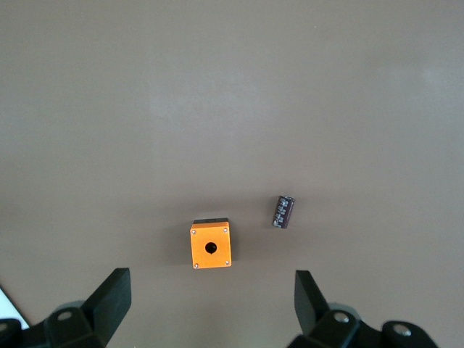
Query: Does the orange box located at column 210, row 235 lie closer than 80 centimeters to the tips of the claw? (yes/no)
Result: yes
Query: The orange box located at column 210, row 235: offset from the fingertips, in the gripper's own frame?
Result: 2.9 centimeters left, 9.1 centimeters down and 34.5 centimeters forward
